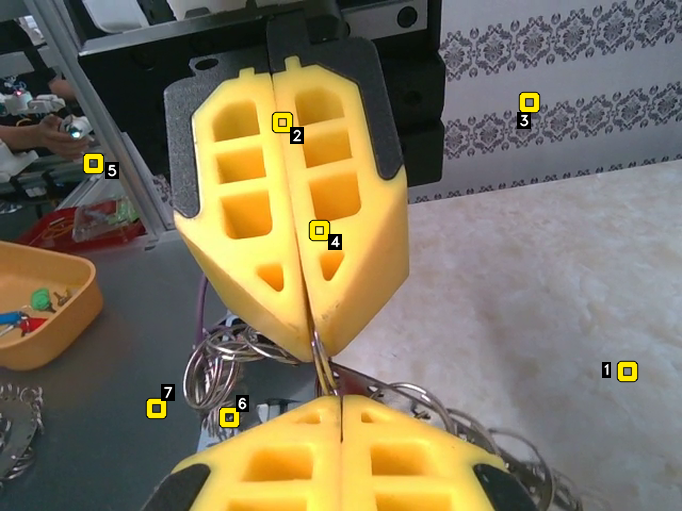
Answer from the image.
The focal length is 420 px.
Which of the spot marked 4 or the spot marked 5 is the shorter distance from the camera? The spot marked 4
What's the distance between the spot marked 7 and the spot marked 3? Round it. 70cm
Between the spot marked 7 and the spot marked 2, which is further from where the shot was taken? The spot marked 7
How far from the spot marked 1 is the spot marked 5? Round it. 119cm
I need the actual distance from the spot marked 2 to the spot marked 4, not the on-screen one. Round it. 3cm
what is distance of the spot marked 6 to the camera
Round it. 43cm
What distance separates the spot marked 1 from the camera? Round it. 40cm
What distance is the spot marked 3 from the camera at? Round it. 68cm
